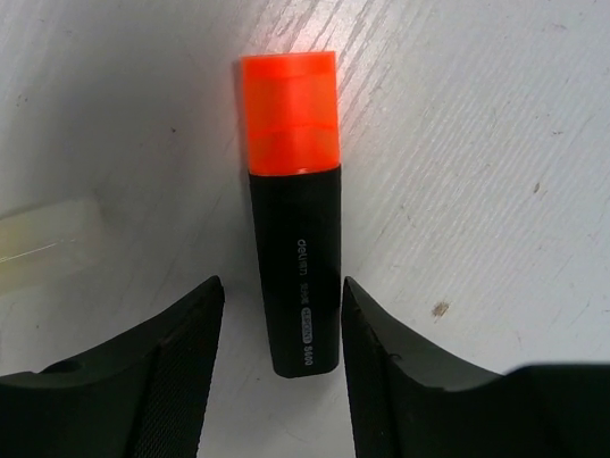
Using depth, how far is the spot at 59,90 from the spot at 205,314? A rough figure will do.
3 inches
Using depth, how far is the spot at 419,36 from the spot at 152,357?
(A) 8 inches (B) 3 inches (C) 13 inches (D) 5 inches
D
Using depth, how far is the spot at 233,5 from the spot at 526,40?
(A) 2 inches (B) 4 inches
B
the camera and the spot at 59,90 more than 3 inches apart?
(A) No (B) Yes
B
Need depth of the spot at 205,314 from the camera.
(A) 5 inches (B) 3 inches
A
